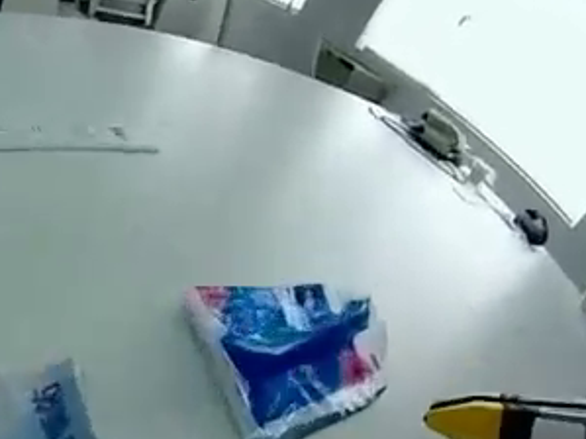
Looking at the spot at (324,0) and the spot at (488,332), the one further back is the spot at (324,0).
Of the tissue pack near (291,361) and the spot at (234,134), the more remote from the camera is the spot at (234,134).
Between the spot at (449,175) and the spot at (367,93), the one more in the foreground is the spot at (449,175).
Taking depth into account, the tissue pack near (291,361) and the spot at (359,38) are two thousand eight hundred twenty-nine millimetres apart.
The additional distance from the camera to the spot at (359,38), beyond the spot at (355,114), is one thousand five hundred forty-four millimetres.
